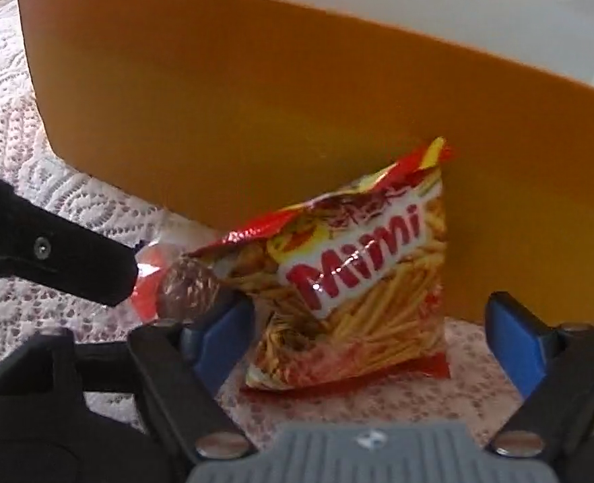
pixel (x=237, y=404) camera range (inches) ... 7.0
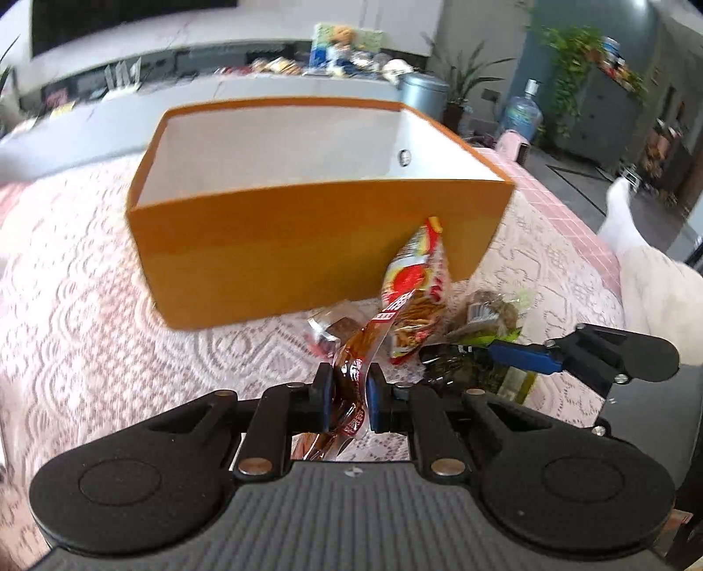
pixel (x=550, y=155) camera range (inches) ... 88.1
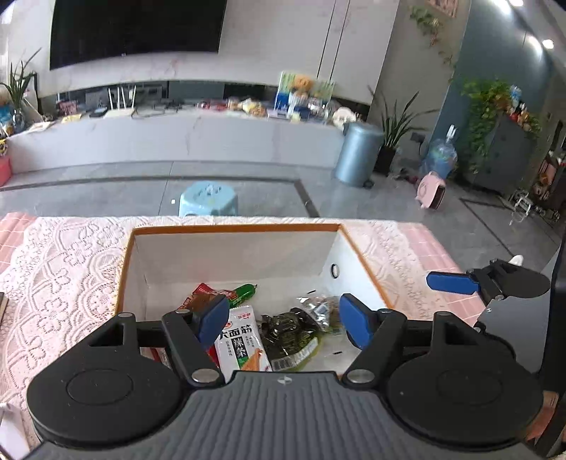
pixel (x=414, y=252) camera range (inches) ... 22.1
